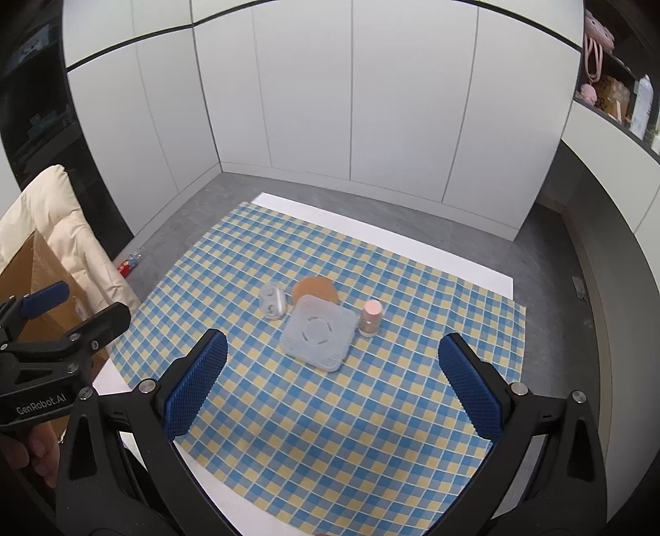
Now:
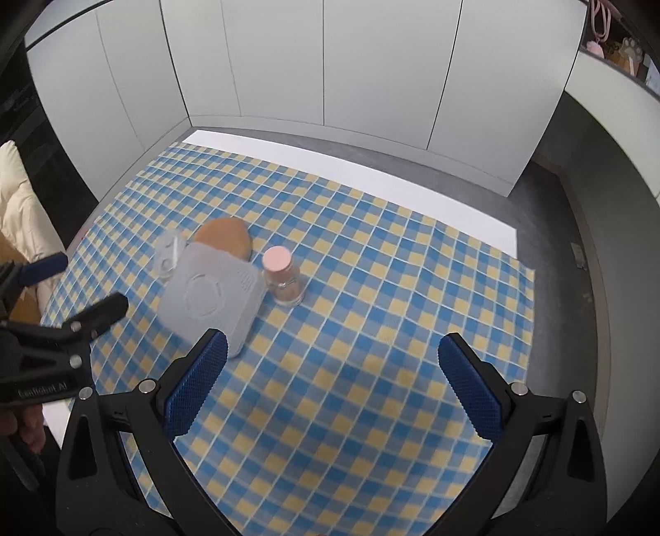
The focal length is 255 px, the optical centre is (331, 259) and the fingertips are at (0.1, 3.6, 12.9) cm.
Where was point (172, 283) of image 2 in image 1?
[290, 323]
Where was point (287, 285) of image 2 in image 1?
[373, 323]
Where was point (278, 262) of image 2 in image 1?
[375, 310]
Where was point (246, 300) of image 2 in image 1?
[350, 333]
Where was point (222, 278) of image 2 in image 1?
[331, 319]
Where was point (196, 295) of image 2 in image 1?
[311, 331]
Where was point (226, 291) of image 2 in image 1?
[335, 328]
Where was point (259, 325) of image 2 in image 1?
[350, 349]
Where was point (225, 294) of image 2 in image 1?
[335, 330]
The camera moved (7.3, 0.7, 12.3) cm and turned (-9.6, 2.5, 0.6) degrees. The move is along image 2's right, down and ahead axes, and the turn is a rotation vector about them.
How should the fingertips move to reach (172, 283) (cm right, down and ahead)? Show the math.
In image 1: (290, 323)
Lens distortion: too large to triangulate
Depth ≈ 18.6 cm
Right of the camera ≈ -13.5 cm
Down from the camera ≈ 2.1 cm
From the fingertips = (right, down, depth) - fingertips = (-13.5, 2.1, 18.6) - (0.1, 3.6, 12.9) = (-13.6, -1.5, 5.7) cm
Between the fingers? no
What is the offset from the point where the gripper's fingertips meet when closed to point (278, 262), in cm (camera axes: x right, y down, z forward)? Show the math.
In image 1: (375, 310)
Lens distortion: small
Without the rotation = (375, 310) rotated by (9.6, -2.5, -0.6) degrees = (363, 266)
Parallax in x = 363 - 278 = 85 px
Pixels from centre = 363 - 331 = 32 px
Depth = (focal length * move right - pixels from centre * move ahead) / parallax = (255 * 7.3 - 32 * 12.3) / 85 = (1861.5 - 393.6) / 85 = 1467.9 / 85 = 17.3 cm
Right of the camera = (x - centre x) * depth / focal length = (278 - 331) * 17.3 / 255 = -3.6 cm
Down from the camera = (y - centre y) * depth / focal length = (262 - 259) * 17.3 / 255 = 0.2 cm
From the fingertips = (right, down, depth) - fingertips = (-3.6, 0.2, 17.3) - (0.1, 3.6, 12.9) = (-3.7, -3.4, 4.4) cm
Between the fingers? no
